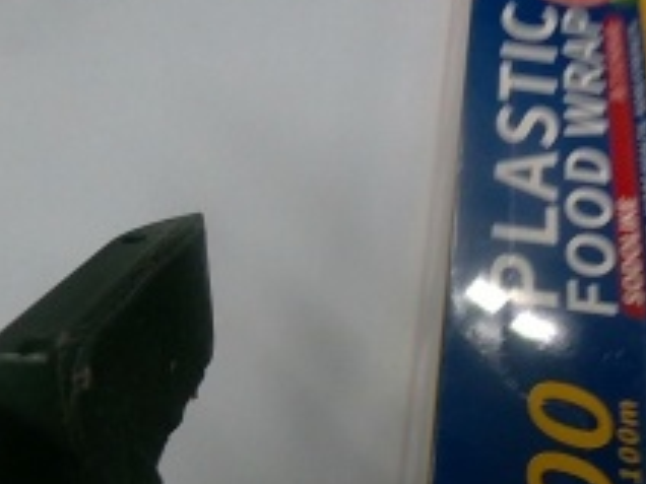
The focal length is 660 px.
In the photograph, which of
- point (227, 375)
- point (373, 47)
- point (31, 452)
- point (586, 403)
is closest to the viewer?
point (31, 452)

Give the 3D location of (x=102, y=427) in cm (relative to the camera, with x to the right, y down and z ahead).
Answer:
(-2.1, 1.8, 6.8)

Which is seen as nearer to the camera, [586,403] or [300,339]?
[586,403]

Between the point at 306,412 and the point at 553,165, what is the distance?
87mm

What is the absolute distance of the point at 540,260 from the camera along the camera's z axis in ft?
0.429

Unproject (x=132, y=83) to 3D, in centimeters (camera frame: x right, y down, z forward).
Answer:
(-6.0, -5.1, 22.0)

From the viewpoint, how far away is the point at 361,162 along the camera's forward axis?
0.208 metres

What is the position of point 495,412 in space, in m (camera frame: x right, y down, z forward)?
(0.031, 0.031, 0.117)

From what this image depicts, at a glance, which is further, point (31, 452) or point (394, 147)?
point (394, 147)

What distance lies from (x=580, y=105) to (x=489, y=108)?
0.074 feet

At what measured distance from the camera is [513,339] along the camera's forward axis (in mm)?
123

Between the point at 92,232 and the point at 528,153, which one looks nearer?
the point at 528,153

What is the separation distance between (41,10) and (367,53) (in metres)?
0.110

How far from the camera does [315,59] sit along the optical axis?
227 millimetres

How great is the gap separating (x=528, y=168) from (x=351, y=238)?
0.218 feet

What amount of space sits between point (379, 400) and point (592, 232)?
72 millimetres

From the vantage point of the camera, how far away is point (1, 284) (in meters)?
0.187

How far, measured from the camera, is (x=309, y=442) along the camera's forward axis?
0.551 ft

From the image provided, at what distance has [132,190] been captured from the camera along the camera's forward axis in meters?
0.202

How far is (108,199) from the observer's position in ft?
0.656

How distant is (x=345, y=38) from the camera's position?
233 millimetres

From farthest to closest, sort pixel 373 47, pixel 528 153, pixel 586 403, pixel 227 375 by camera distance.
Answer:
pixel 373 47 → pixel 227 375 → pixel 528 153 → pixel 586 403

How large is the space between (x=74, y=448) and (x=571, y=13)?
0.512 ft
